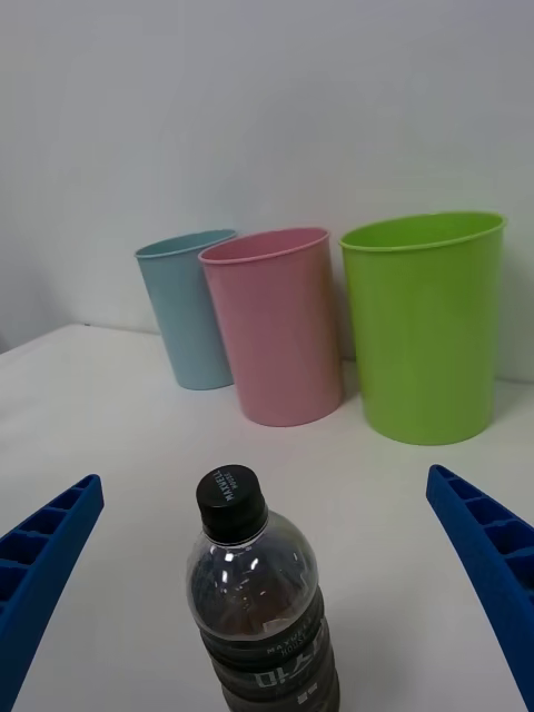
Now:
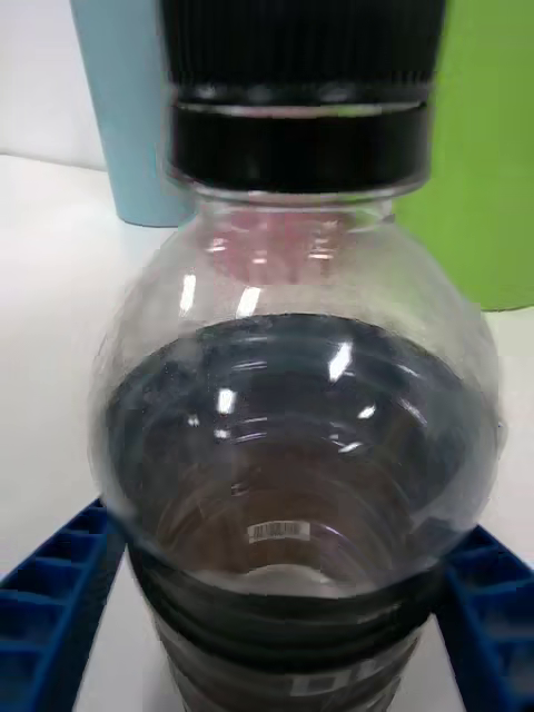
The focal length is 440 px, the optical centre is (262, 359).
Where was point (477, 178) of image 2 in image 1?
[407, 365]
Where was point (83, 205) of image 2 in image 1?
[151, 372]
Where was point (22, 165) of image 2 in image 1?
[103, 334]
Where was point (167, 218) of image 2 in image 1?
[212, 383]
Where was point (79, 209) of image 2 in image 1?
[149, 377]
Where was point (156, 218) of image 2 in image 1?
[204, 384]
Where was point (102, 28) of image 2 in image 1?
[159, 276]
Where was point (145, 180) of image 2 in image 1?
[194, 360]
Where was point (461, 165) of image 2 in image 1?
[394, 358]
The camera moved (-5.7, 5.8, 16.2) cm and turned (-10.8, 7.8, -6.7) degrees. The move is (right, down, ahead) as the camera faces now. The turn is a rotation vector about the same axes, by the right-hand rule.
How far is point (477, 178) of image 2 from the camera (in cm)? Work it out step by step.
Match in image 1: (407, 365)
Lens distortion: small
Corrected for the turn = (407, 365) rotated by (10.8, -7.8, 6.7) degrees = (347, 296)
Shift in x = 347 − 477 = -130 px
Pixels from centre = 347 − 262 = 85 px
Depth = (focal length × move right − pixels from centre × move ahead) ÷ shift = (440 × (-5.7) − 85 × 16.2) ÷ (-130) = (-2508 − 1377) ÷ (-130) = -3885 ÷ (-130) = 29.9 cm
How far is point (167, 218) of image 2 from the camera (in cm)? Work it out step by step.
Match in image 1: (212, 383)
Lens distortion: small
Corrected for the turn = (212, 383) rotated by (10.8, -7.8, 6.7) degrees = (152, 289)
Shift in y = 289 − 218 = 71 px
Pixels from centre = 289 − 359 = -70 px
Depth = (focal length × move down − pixels from centre × move ahead) ÷ shift = (440 × 5.8 − (-70) × 16.2) ÷ 71 = (2552 − (-1134)) ÷ 71 = 3686 ÷ 71 = 51.9 cm
